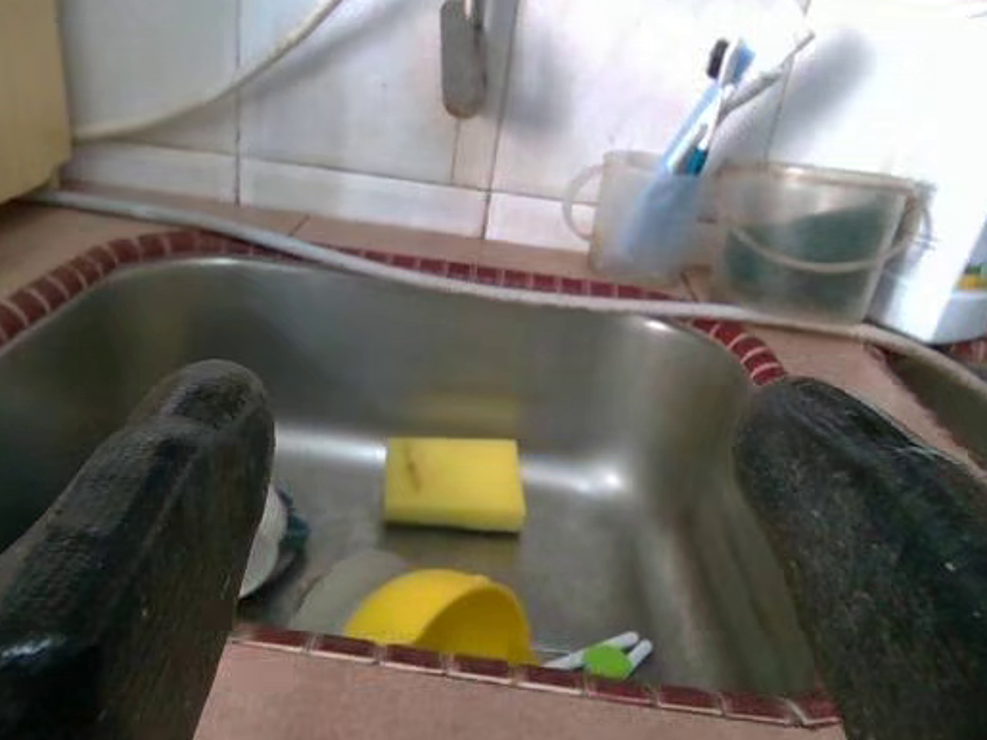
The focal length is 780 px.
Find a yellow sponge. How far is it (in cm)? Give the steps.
Pixel: (443, 480)
Edges: (385, 480), (519, 486)
Size in pixels = sqrt((519 - 385)^2 + (486 - 480)^2) = 134 px
True size ≈ 9.0 cm
Depth = focal length * true size / size in pixels = 780 * 9.0 / 134 = 52.4 cm
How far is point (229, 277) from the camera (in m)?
0.51
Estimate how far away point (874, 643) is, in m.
0.07
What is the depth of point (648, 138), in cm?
54.6
